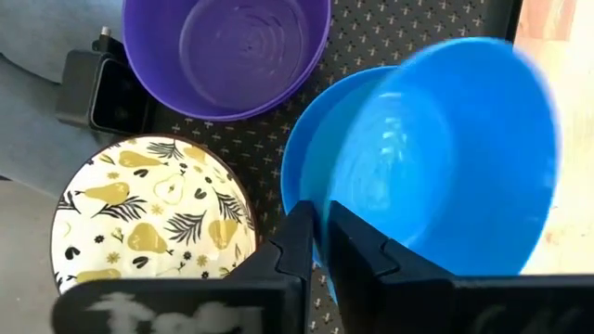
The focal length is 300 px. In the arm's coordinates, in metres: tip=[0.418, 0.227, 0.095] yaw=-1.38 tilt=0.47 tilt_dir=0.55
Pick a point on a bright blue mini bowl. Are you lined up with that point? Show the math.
Bright blue mini bowl: at (445, 158)
Going straight down, the gripper lands at: (336, 204)
Error right in the picture ≈ 0.058 m
Error up in the picture ≈ 0.026 m
Picture right, in the arm's axes = (cos(yaw), sin(yaw)) = (cos(-1.38), sin(-1.38)) = (0.190, -0.982)
Picture up, in the arm's axes = (-sin(yaw), cos(yaw)) = (0.982, 0.190)
Move = error right * picture right + error up * picture up = 0.058 * (0.190, -0.982) + 0.026 * (0.982, 0.190) = (0.037, -0.052) m
Target = tip + move = (0.418, 0.227) + (0.037, -0.052) = (0.455, 0.175) m
Distance to move = sqrt(0.037^2 + (-0.052)^2) = 0.064 m
Lined up (within 0.02 m)? 0.064 >= 0.02, so no
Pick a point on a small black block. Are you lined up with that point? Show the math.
Small black block: at (102, 88)
Going straight down, the gripper lands at: (336, 204)
Error right in the picture ≈ -0.131 m
Error up in the picture ≈ 0.069 m
Picture right, in the arm's axes = (cos(yaw), sin(yaw)) = (cos(-1.38), sin(-1.38)) = (0.190, -0.982)
Picture up, in the arm's axes = (-sin(yaw), cos(yaw)) = (0.982, 0.190)
Move = error right * picture right + error up * picture up = -0.131 * (0.190, -0.982) + 0.069 * (0.982, 0.190) = (0.043, 0.142) m
Target = tip + move = (0.418, 0.227) + (0.043, 0.142) = (0.461, 0.369) m
Distance to move = sqrt(0.043^2 + 0.142^2) = 0.148 m
Lined up (within 0.02 m)? 0.148 >= 0.02, so no
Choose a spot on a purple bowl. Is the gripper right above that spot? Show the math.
Purple bowl: at (228, 45)
Going straight down, the gripper lands at: (336, 204)
Error right in the picture ≈ -0.072 m
Error up in the picture ≈ 0.111 m
Picture right, in the arm's axes = (cos(yaw), sin(yaw)) = (cos(-1.38), sin(-1.38)) = (0.190, -0.982)
Picture up, in the arm's axes = (-sin(yaw), cos(yaw)) = (0.982, 0.190)
Move = error right * picture right + error up * picture up = -0.072 * (0.190, -0.982) + 0.111 * (0.982, 0.190) = (0.095, 0.092) m
Target = tip + move = (0.418, 0.227) + (0.095, 0.092) = (0.513, 0.319) m
Distance to move = sqrt(0.095^2 + 0.092^2) = 0.132 m
Lined up (within 0.02 m)? 0.132 >= 0.02, so no
